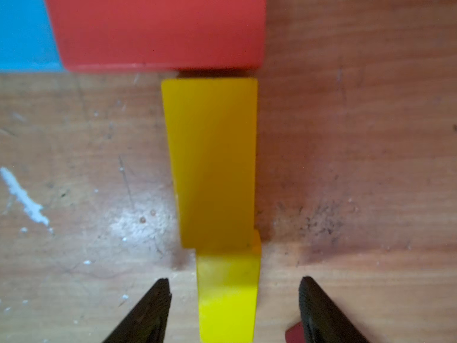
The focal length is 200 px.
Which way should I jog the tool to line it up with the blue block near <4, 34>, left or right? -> Left, I think.
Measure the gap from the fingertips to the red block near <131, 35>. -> Estimated at 10.1 cm.
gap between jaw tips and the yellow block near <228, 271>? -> 1.4 cm away.
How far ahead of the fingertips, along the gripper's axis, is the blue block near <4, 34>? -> 0.7 cm along the approach axis.
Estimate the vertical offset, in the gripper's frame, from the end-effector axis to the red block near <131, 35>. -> Move the gripper 9.6 cm up.
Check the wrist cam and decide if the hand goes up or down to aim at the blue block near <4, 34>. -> The gripper should go up.
